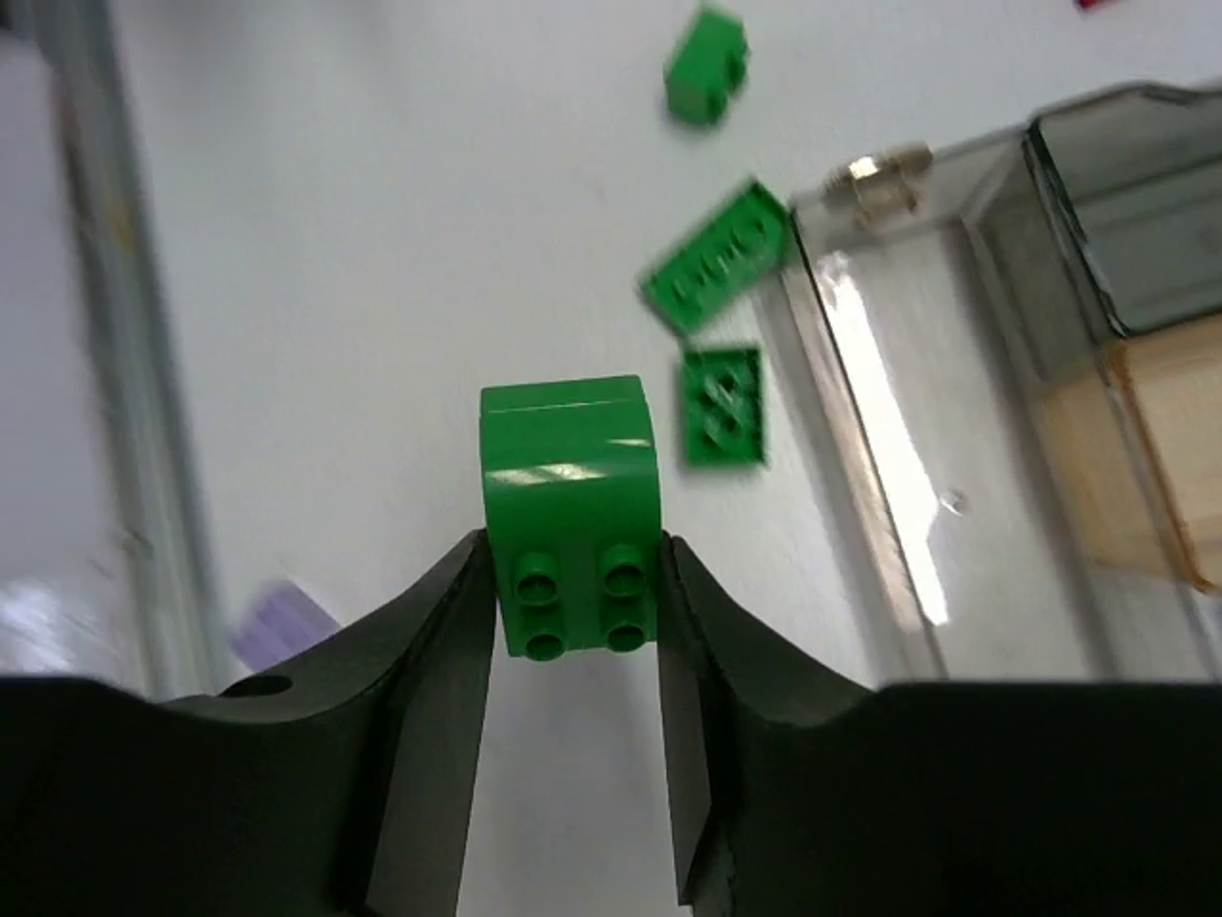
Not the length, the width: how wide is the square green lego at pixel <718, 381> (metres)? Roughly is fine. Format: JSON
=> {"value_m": 0.03}
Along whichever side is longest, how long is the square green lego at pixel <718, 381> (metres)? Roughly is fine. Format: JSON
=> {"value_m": 0.04}
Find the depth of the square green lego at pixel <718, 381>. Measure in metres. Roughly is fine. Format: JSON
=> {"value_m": 0.29}
